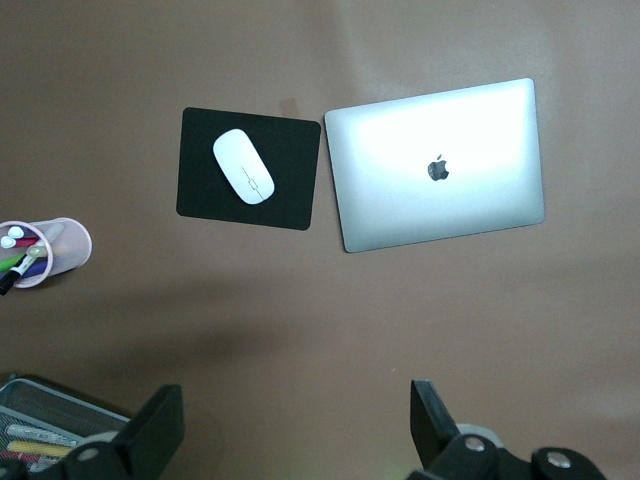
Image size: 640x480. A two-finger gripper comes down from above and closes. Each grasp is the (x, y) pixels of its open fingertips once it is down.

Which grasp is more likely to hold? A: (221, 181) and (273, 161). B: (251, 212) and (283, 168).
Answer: A

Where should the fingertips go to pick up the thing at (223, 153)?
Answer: [[222, 179], [266, 154]]

